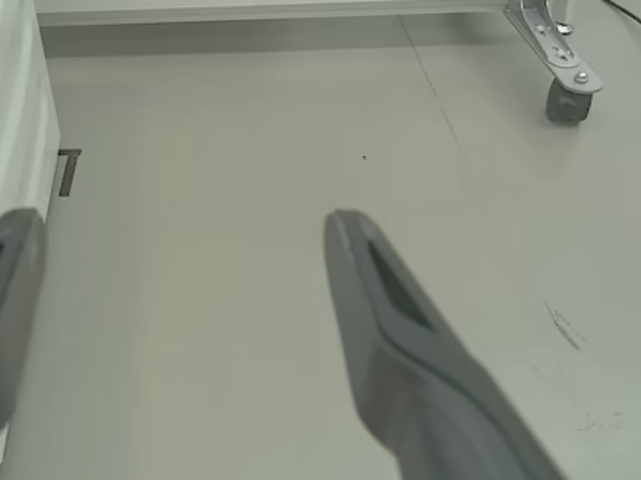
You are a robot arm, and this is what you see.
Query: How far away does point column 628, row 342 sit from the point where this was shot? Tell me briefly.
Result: Approximately 67.9 cm.
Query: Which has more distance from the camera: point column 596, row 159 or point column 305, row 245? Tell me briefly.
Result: It's point column 596, row 159.
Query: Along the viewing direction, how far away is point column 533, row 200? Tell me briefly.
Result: 80.5 cm from the camera.
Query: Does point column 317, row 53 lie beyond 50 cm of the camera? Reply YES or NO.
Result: YES
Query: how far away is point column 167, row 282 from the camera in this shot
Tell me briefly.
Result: Estimated at 67.6 cm.
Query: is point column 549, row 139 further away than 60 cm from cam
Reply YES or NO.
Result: YES
